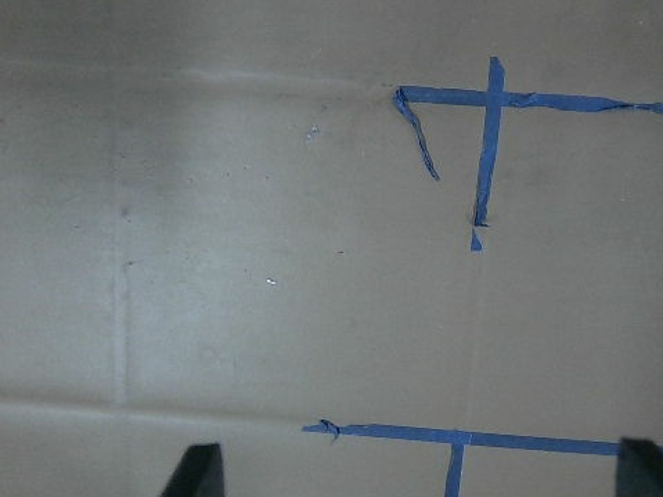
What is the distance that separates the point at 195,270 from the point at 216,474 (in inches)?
12.74

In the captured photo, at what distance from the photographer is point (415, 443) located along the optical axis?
47.2 centimetres

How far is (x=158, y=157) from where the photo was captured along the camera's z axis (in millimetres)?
442

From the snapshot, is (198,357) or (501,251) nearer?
(501,251)

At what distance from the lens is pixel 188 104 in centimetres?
43.2

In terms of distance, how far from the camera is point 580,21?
0.40 metres

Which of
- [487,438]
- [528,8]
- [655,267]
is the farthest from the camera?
[487,438]

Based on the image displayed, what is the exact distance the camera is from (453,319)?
44.8 centimetres

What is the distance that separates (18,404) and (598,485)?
431mm

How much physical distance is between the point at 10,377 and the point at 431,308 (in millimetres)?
312

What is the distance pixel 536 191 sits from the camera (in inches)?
16.65

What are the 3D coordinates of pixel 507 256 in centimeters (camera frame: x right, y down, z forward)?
(12.0, 0.6, 43.5)

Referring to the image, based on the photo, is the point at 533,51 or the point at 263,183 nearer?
the point at 533,51

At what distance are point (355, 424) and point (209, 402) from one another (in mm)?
107

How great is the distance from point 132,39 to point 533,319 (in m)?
0.33

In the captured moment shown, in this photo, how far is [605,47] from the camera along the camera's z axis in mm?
398

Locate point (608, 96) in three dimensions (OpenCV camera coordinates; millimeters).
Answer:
(179, -99, 405)

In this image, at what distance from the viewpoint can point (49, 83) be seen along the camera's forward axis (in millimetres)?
437

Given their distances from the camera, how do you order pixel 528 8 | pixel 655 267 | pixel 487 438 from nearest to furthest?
pixel 528 8 < pixel 655 267 < pixel 487 438

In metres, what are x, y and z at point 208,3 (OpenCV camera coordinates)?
(-0.080, -0.159, 0.416)

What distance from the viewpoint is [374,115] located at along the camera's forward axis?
0.42m

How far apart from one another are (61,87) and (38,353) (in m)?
0.19

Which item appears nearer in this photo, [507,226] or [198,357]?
[507,226]
